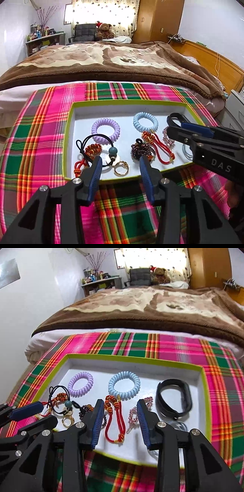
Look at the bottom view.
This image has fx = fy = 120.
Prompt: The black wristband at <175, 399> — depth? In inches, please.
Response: Roughly 6.4 in.

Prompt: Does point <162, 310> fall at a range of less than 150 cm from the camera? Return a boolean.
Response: True

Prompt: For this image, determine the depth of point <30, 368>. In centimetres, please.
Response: Depth: 106.2 cm.

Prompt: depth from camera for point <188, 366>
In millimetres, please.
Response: About 168 mm from the camera.

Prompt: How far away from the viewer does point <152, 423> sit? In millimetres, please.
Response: Depth: 78 mm.

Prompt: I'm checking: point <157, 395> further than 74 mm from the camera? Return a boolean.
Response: True

